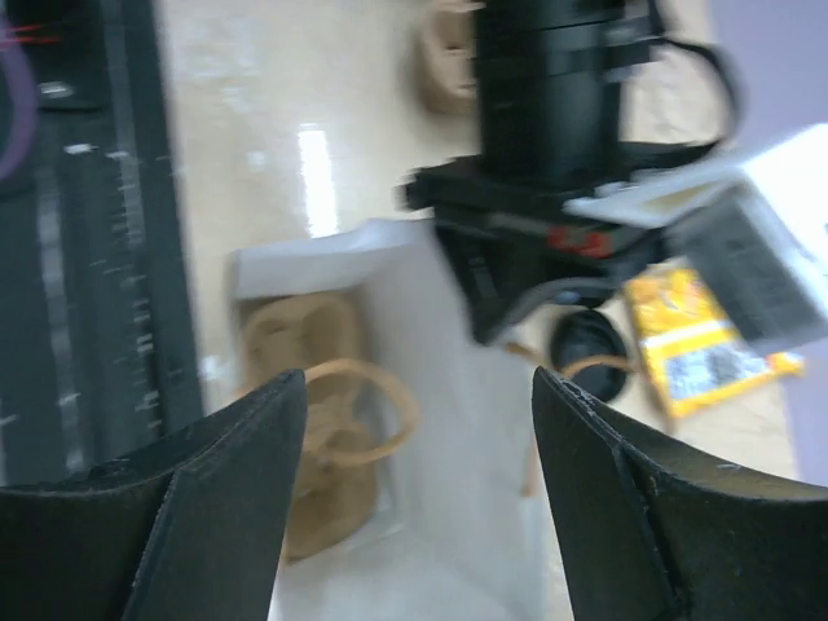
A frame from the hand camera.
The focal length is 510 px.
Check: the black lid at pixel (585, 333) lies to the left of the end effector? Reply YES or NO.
NO.
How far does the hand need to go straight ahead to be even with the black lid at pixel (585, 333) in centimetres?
26.3 centimeters.
